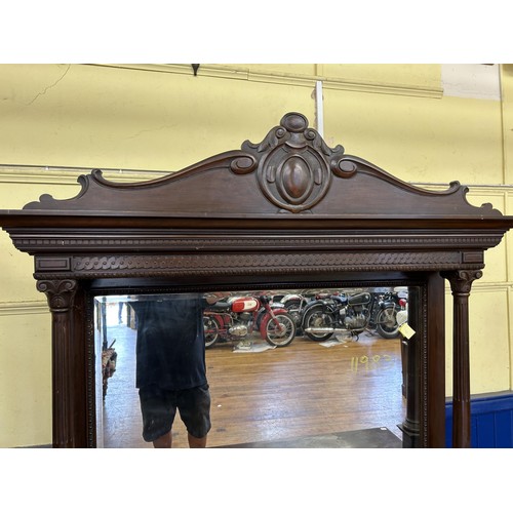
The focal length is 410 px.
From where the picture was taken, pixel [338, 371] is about 1.34 m away.
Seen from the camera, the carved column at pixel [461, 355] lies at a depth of 1.19 m.
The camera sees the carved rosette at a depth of 1.09 m.
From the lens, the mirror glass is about 1.29 m away.
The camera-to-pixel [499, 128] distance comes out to 1.80 m.
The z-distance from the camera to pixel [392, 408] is 1.36 m.
